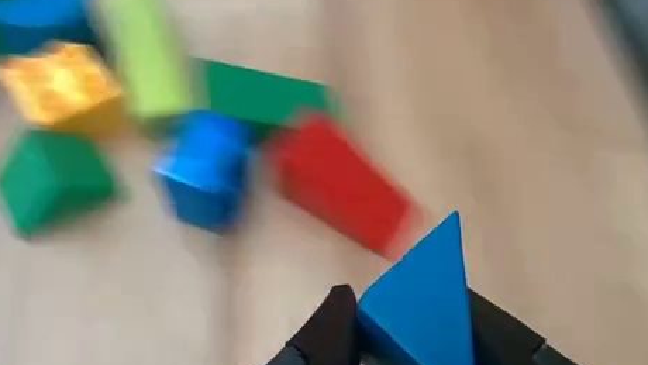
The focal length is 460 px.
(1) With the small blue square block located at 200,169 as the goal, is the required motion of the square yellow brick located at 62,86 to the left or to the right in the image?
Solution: Right.
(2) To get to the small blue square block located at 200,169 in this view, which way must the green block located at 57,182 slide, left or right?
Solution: Right.
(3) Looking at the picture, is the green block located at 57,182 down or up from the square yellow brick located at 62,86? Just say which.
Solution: Down.
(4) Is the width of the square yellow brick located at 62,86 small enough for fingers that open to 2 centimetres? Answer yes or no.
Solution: No.
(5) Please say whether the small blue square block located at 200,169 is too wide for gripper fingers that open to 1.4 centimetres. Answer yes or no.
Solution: Yes.
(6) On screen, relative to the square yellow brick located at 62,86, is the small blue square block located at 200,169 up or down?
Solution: Down.
